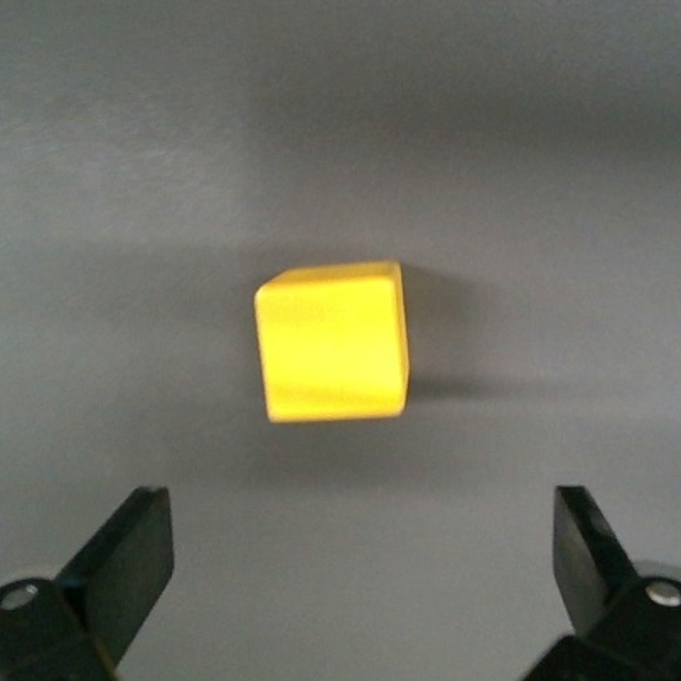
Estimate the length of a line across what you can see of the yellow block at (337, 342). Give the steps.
True size: about 5.2 cm
Edge pixels: (260, 349), (404, 337)
Size in the image = sqrt((404 - 260)^2 + (349 - 337)^2) = 144 px
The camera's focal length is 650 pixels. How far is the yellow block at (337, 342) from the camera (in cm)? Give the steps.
Distance from the camera = focal length * true size / size in the image = 650 * 5.2 / 144 = 23.5 cm
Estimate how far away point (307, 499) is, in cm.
29.3
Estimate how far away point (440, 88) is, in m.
0.26
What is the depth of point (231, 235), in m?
0.28
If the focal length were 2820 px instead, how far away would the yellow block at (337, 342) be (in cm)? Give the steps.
Distance from the camera = focal length * true size / size in the image = 2820 * 5.2 / 144 = 101.8 cm
